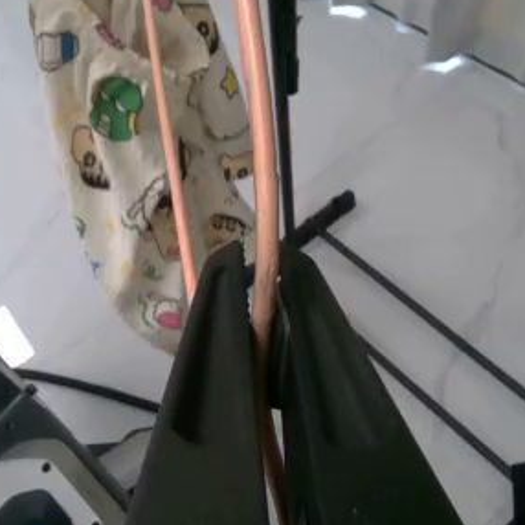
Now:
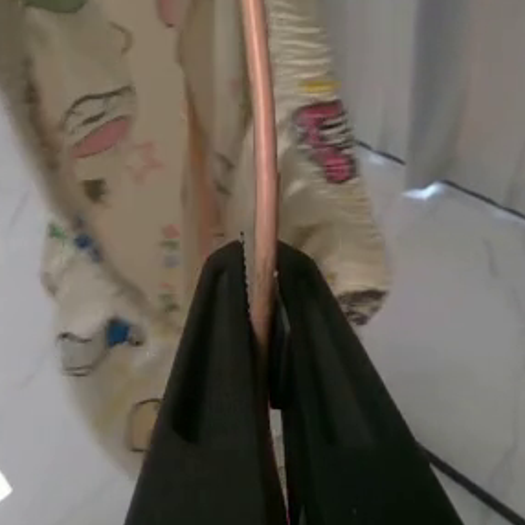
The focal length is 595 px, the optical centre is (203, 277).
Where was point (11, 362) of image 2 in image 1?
[33, 205]
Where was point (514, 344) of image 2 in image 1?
[508, 213]
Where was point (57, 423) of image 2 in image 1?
[74, 260]
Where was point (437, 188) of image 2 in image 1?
[459, 61]
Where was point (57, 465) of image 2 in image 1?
[73, 295]
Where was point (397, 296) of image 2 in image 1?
[402, 163]
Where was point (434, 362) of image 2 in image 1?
[429, 225]
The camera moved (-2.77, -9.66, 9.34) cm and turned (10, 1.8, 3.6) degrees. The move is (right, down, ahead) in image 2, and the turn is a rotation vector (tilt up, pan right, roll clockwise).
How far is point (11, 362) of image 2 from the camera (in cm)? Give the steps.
Match in image 1: (33, 205)
Lens distortion: small
Corrected for the turn = (33, 205) rotated by (-10, -1.8, -3.6) degrees = (12, 320)
Disparity in y = 320 − 362 = -42 px
Pixels from centre = 320 − 277 = 43 px
Depth = (focal length × move down − pixels from centre × move ahead) ÷ disparity = (595 × (-9.66) − 43 × 9.34) ÷ (-42) = (-5747.7 − 401.62) ÷ (-42) = -6149.32 ÷ (-42) = 146.4 cm
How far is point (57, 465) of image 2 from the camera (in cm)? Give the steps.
Match in image 1: (73, 295)
Lens distortion: small
Corrected for the turn = (73, 295) rotated by (-10, -1.8, -3.6) degrees = (55, 410)
Disparity in y = 410 − 465 = -55 px
Pixels from centre = 410 − 277 = 133 px
Depth = (focal length × move down − pixels from centre × move ahead) ÷ disparity = (595 × (-9.66) − 133 × 9.34) ÷ (-55) = (-5747.7 − 1242.22) ÷ (-55) = -6989.92 ÷ (-55) = 127.1 cm
